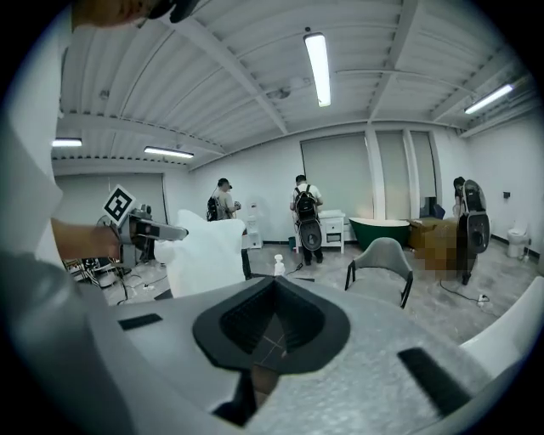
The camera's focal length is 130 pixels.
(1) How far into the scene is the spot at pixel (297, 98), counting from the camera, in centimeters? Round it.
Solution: Roughly 176cm
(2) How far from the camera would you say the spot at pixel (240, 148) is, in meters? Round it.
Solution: Roughly 3.35m
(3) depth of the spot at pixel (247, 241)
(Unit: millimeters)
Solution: Roughly 3288mm
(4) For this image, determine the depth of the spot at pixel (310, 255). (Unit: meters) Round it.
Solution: Roughly 2.18m
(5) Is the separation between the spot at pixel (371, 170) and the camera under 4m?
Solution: Yes
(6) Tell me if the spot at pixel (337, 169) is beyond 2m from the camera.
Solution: Yes
